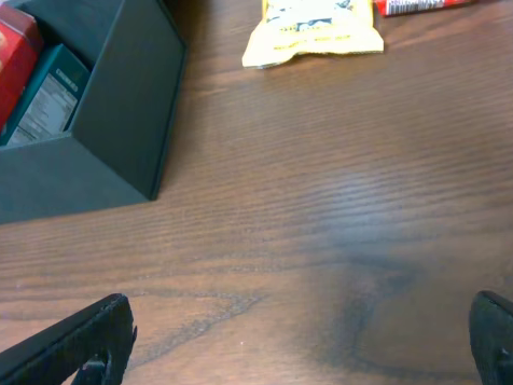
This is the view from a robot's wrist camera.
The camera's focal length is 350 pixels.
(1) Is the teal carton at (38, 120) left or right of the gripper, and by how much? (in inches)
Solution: Left: 8.6in
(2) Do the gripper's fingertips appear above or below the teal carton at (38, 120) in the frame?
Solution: Below
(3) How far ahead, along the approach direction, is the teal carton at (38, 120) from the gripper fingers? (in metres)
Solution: Approximately 0.219m
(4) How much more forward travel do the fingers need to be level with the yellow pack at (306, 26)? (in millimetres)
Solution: Approximately 234mm
